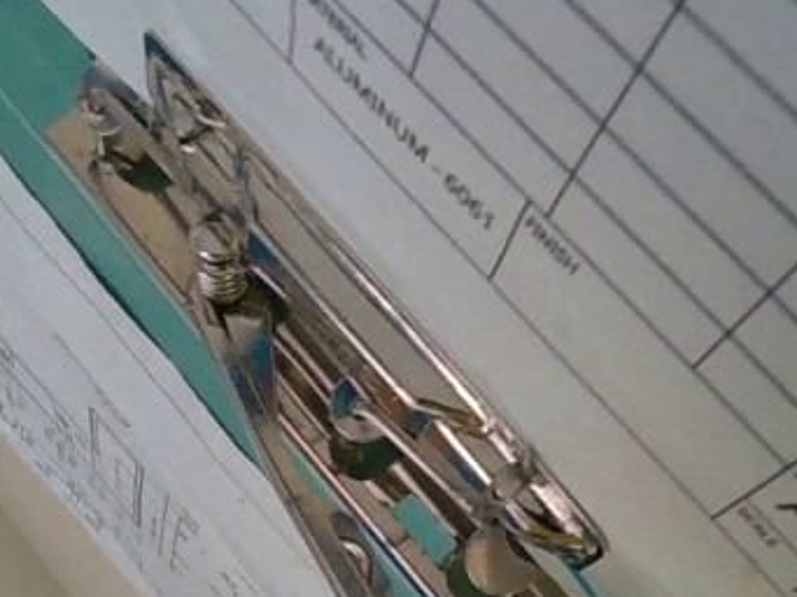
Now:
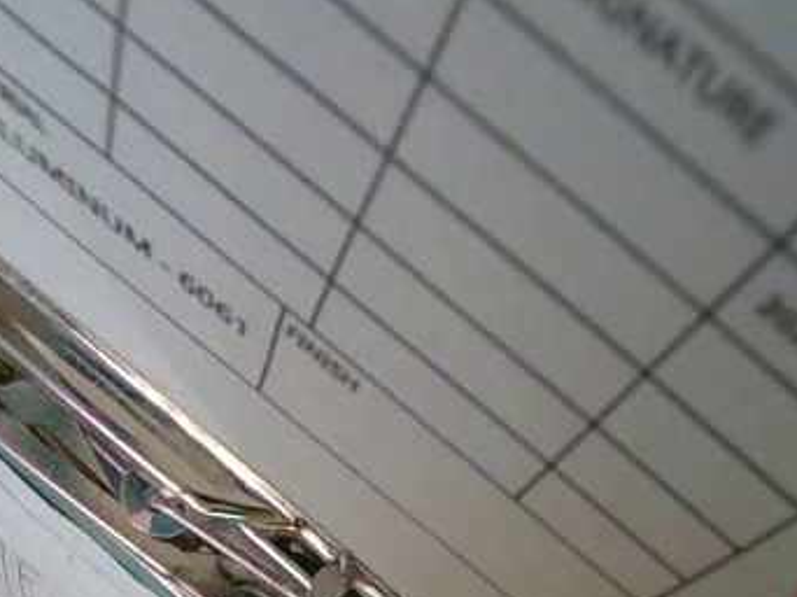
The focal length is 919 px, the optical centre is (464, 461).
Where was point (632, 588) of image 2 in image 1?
[781, 450]
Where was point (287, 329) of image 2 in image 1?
[527, 220]
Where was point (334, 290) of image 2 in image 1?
[573, 183]
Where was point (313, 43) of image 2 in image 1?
out of view
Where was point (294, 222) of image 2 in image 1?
[559, 118]
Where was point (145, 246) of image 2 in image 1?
[423, 151]
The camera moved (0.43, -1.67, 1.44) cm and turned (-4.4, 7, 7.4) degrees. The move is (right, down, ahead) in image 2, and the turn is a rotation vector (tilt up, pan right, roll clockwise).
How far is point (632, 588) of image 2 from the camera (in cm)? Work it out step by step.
Same point in image 1: (781, 450)
Lens distortion: small
With the camera's turn undone = (781, 450) rotated by (4.4, -7, -7.4) degrees = (653, 348)
Shift in y = 348 - 588 = -240 px
Pixels from centre = 348 - 461 = -113 px
Depth = (focal length * move down - pixels from centre * move ahead) / shift = (919 * (-1.67) - (-113) * 1.44) / (-240) = (-1534.73 - (-162.72)) / (-240) = -1372.01 / (-240) = 5.7 cm
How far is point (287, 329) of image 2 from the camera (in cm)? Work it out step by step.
Same point in image 1: (527, 220)
Lens distortion: small
With the camera's turn undone = (527, 220) rotated by (4.4, -7, -7.4) degrees = (378, 144)
Shift in y = 144 - 329 = -185 px
Pixels from centre = 144 - 461 = -317 px
Depth = (focal length * move down - pixels from centre * move ahead) / shift = (919 * (-1.67) - (-317) * 1.44) / (-185) = (-1534.73 - (-456.48)) / (-185) = -1078.25 / (-185) = 5.8 cm
